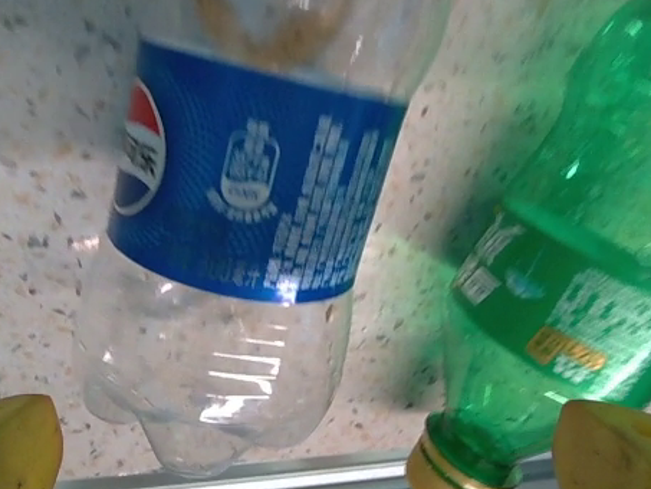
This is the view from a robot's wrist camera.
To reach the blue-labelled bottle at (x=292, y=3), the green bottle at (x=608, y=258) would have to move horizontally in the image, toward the left.
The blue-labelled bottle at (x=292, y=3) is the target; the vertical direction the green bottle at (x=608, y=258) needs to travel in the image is up.
